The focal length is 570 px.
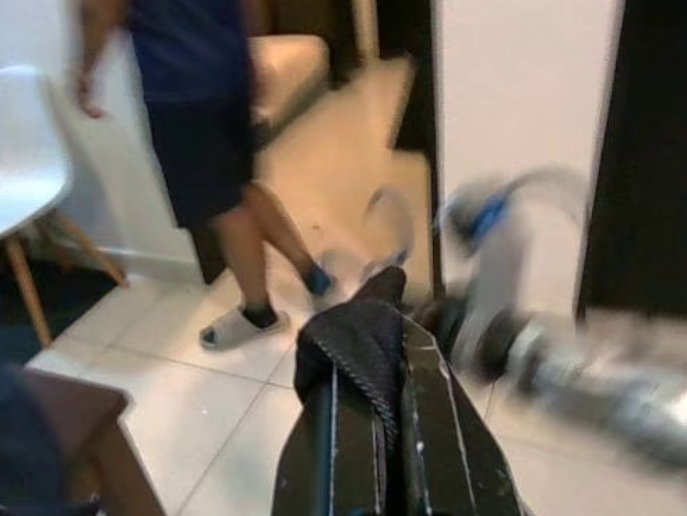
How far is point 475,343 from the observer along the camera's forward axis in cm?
35.7

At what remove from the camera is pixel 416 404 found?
3.09 inches

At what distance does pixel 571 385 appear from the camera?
33.2cm

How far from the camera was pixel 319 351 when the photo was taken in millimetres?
88

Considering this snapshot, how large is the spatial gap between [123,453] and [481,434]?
0.57 metres

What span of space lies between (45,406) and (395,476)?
573 millimetres

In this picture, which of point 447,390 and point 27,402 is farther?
point 27,402

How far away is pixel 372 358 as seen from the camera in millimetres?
86

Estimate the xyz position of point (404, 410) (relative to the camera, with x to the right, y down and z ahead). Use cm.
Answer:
(0.8, 2.1, 7.8)

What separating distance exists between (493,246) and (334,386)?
291 mm

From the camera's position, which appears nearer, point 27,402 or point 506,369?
point 506,369

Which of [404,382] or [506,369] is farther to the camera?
[506,369]

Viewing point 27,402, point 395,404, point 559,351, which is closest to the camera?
point 395,404

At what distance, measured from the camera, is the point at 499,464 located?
0.07m

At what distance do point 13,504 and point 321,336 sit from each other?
48.5cm

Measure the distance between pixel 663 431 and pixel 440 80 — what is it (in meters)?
1.05

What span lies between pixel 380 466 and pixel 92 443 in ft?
1.72

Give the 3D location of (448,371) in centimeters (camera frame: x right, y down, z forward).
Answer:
(1.7, 1.8, 9.0)

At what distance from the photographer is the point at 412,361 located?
0.287 ft

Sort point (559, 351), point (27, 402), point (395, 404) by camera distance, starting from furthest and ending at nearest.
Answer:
point (27, 402), point (559, 351), point (395, 404)

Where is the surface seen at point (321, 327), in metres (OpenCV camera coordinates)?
(-0.004, 0.011, 0.093)

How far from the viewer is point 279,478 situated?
0.07m

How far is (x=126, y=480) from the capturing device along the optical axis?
57.5 cm
